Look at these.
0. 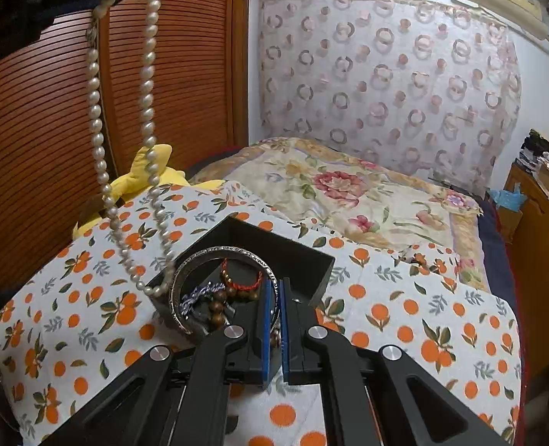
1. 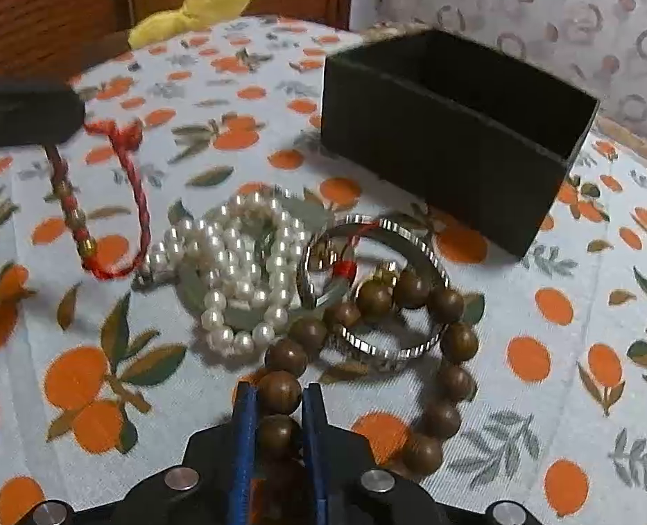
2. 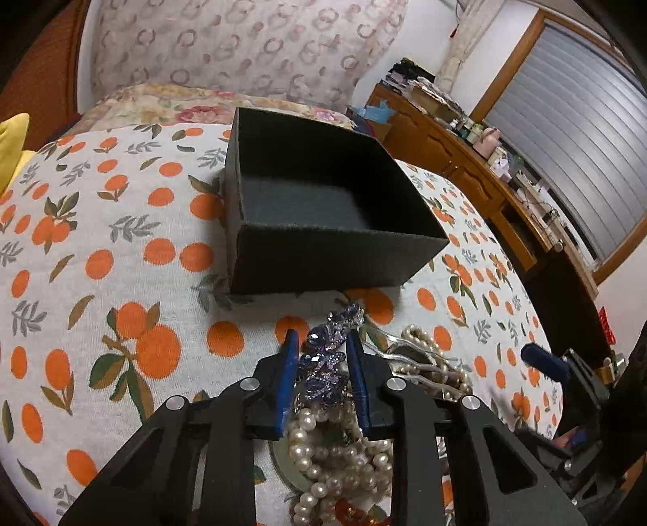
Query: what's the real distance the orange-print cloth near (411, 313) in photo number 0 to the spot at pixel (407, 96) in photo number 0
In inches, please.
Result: 73.3
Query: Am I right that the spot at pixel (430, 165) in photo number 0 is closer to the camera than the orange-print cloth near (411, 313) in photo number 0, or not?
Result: No.
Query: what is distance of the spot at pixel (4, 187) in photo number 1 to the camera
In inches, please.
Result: 8.1
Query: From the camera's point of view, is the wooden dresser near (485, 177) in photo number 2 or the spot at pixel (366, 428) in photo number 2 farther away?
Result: wooden dresser near (485, 177) in photo number 2
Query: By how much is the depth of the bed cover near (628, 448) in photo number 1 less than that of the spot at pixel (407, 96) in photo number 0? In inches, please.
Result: 52.1
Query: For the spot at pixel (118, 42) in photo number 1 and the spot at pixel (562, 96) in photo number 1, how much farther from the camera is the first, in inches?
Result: 9.7
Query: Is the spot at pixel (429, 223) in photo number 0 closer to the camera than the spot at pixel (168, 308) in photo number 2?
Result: No.
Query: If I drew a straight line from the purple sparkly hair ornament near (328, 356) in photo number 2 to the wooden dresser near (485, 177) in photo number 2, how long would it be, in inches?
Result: 57.4
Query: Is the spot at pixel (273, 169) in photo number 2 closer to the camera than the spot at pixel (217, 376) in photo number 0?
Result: No.
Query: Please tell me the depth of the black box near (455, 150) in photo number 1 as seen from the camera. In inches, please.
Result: 7.3
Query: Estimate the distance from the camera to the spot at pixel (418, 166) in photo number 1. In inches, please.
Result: 8.0
